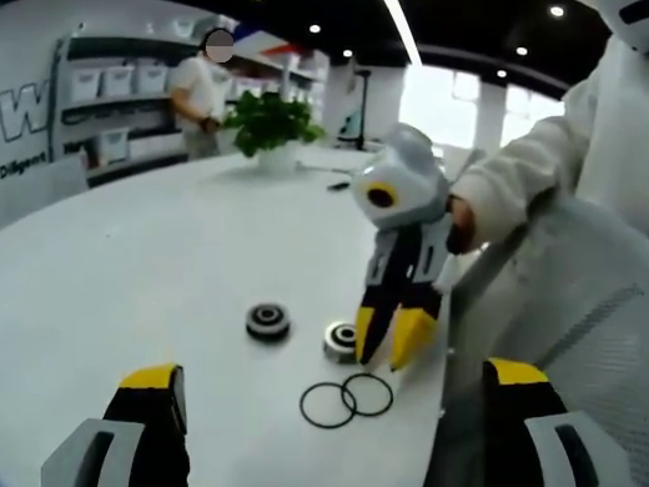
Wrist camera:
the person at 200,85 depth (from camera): 126 cm
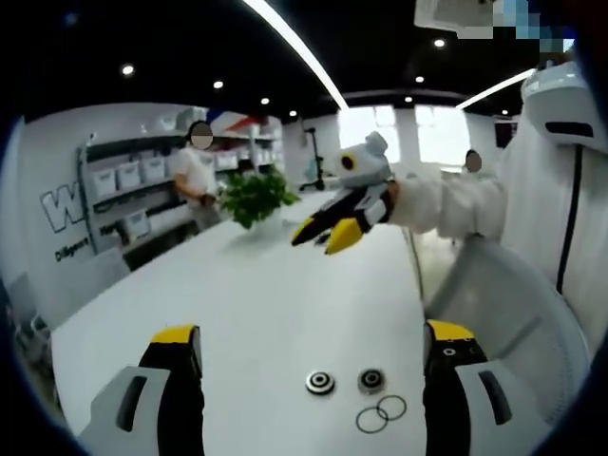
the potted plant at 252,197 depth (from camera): 83 cm
